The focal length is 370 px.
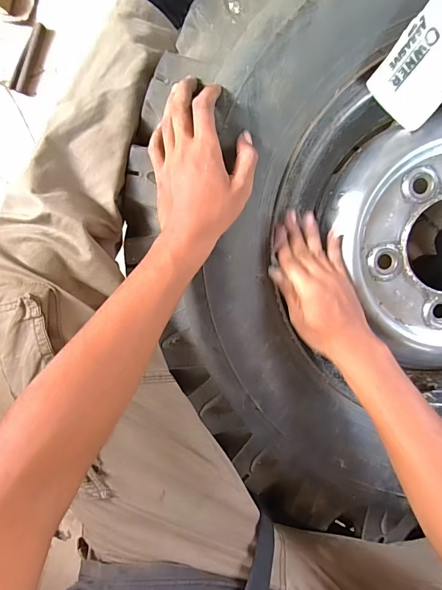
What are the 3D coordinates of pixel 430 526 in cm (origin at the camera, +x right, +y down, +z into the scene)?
(18.7, 20.7, 31.2)

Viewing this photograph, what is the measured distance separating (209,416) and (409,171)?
14.80 inches

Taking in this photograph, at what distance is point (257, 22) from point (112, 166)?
19.9 centimetres

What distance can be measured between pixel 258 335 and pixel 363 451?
0.611 ft

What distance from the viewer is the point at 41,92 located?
1.898ft

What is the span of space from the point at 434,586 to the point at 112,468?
1.160ft

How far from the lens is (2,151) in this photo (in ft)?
1.946

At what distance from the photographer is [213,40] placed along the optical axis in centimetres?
38.9

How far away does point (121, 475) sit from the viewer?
0.357 metres

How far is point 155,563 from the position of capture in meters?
0.351

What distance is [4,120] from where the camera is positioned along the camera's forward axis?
580 mm

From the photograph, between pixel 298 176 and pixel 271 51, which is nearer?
pixel 271 51

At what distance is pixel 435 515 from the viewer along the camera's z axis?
1.008ft

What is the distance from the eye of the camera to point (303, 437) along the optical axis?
0.417 metres

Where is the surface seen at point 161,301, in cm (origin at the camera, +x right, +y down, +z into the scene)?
(-5.2, 0.6, 32.3)

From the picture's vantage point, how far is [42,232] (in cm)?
37.0

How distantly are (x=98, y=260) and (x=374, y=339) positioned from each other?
29.4 cm

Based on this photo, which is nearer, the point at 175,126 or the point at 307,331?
the point at 175,126

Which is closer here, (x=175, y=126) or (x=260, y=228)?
(x=175, y=126)

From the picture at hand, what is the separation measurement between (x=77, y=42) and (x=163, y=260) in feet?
1.446

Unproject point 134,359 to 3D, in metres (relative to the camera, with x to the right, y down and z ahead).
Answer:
(-0.071, 0.054, 0.302)
